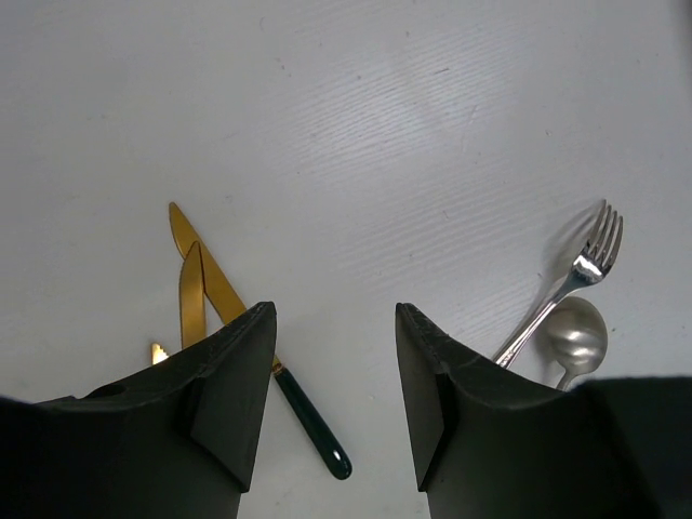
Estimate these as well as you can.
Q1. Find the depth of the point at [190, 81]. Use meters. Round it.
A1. It's 0.23 m away.

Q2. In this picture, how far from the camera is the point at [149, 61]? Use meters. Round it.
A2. It's about 0.23 m away.

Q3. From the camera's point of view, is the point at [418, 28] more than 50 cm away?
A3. no

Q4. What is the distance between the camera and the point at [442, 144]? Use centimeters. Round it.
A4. Roughly 26 cm.

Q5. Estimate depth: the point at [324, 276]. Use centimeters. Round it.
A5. About 26 cm.

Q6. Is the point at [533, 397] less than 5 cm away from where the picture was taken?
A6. no

